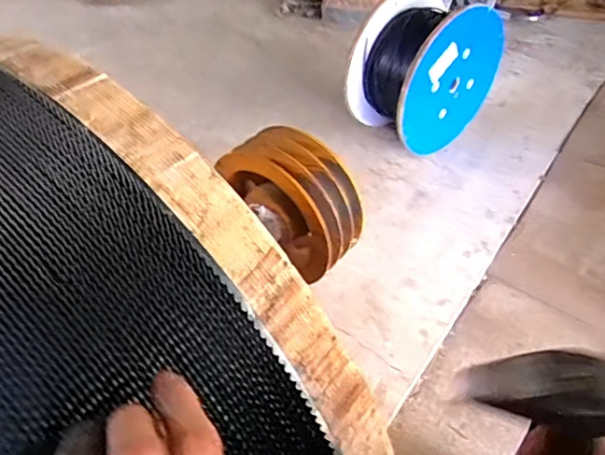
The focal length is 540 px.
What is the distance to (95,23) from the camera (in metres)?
2.215

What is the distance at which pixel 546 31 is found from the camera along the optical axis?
2196 mm

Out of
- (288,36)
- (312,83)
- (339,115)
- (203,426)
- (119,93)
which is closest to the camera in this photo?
(203,426)

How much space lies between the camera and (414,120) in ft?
4.700

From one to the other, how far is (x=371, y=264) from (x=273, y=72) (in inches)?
39.53

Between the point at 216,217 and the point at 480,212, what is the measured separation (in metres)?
1.164

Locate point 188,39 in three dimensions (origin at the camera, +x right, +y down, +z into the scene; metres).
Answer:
(-0.403, -0.662, 1.877)

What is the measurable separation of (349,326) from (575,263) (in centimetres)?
56.6

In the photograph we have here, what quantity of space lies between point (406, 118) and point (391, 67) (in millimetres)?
160

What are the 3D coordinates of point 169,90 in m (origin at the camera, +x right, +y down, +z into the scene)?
(-0.432, -0.447, 1.738)

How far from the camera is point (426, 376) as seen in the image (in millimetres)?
1060

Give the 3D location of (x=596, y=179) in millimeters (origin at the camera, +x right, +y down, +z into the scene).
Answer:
(801, -131, 1493)

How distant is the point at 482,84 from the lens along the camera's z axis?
153.7 centimetres

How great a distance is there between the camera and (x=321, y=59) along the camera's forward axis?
6.649 ft

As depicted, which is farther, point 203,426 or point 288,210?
point 288,210

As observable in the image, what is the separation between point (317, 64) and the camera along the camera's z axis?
2011mm

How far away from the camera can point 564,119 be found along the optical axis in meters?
1.730

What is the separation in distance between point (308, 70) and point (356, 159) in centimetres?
62.8

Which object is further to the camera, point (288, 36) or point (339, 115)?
point (288, 36)

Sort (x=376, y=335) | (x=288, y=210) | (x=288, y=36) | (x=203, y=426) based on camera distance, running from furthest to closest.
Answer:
(x=288, y=36) → (x=376, y=335) → (x=288, y=210) → (x=203, y=426)

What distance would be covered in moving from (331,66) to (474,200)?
841 millimetres

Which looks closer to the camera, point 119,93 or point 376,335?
point 119,93

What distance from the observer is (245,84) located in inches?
72.08
